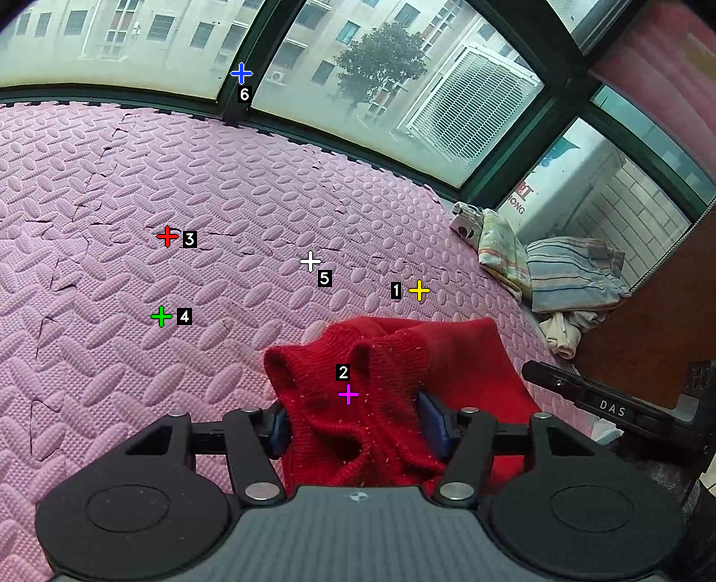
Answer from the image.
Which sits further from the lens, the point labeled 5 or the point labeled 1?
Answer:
point labeled 1
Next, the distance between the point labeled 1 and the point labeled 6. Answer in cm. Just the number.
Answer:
40.7
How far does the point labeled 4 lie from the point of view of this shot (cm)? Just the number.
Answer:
18.9
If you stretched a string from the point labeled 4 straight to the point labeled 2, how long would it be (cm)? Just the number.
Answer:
13.8
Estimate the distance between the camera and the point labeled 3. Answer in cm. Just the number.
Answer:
23.2
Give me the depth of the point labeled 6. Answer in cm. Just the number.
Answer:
37.1
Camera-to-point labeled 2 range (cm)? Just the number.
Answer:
14.0
